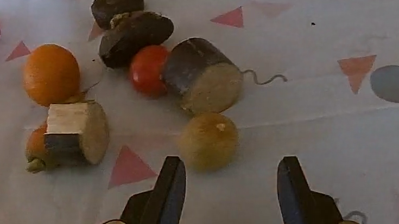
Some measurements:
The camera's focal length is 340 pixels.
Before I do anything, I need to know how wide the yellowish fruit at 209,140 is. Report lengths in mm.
28 millimetres or so.

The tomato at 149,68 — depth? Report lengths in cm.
Approximately 18.2 centimetres.

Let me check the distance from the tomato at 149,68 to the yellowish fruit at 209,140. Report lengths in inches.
2.4 inches or so.

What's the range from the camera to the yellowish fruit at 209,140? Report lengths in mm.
About 146 millimetres from the camera.

